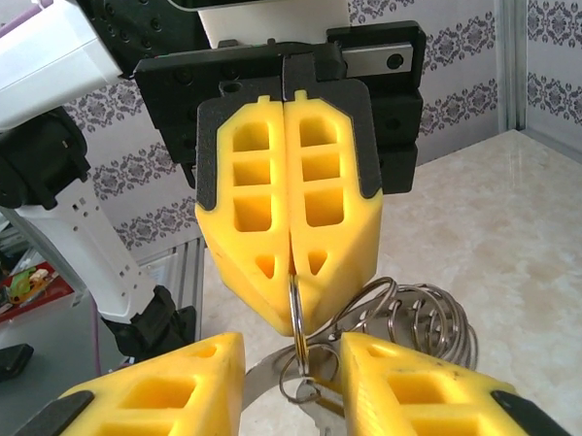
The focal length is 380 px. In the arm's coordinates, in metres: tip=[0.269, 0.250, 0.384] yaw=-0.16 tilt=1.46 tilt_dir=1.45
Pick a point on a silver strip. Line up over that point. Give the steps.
Silver strip: pixel (364, 61)
Going straight down, the gripper lands at: (293, 351)
Offset right in the image ≈ 0.042 m
Offset up in the image ≈ 0.087 m
Image right, in the arm's axes = (cos(yaw), sin(yaw)) = (cos(-0.16), sin(-0.16)) = (0.987, -0.159)
Image up, in the arm's axes = (-sin(yaw), cos(yaw)) = (0.159, 0.987)
Move = offset right * image right + offset up * image up = 0.042 * (0.987, -0.159) + 0.087 * (0.159, 0.987) = (0.055, 0.079) m
Goal = tip + move = (0.269, 0.250) + (0.055, 0.079) = (0.324, 0.329) m
Distance to move = sqrt(0.055^2 + 0.079^2) = 0.096 m
Lined up before moving (within 0.02 m)? 0.096 >= 0.02, so no
